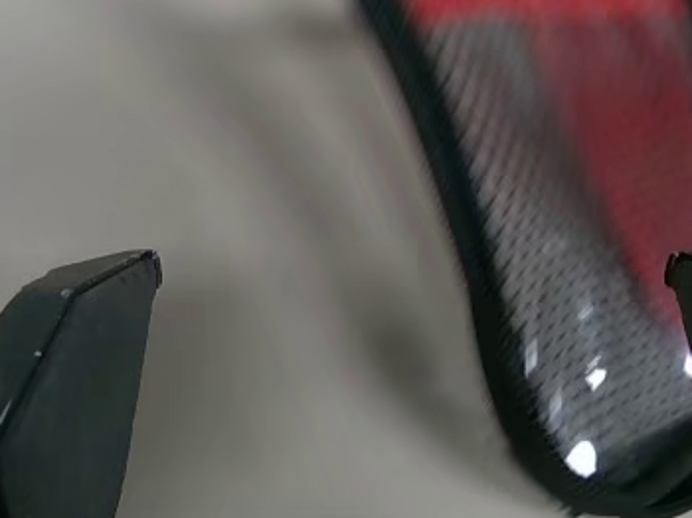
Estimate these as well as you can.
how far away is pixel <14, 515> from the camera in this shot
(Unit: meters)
Pixel <14, 515> sits about 0.063 m away.

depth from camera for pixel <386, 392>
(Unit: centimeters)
Its depth is about 15.8 cm.

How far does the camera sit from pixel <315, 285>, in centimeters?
It's about 16.3 cm away.

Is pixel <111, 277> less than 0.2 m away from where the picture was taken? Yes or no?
Yes.

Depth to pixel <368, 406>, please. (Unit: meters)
Depth: 0.155 m.

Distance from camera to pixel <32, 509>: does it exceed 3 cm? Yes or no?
Yes.

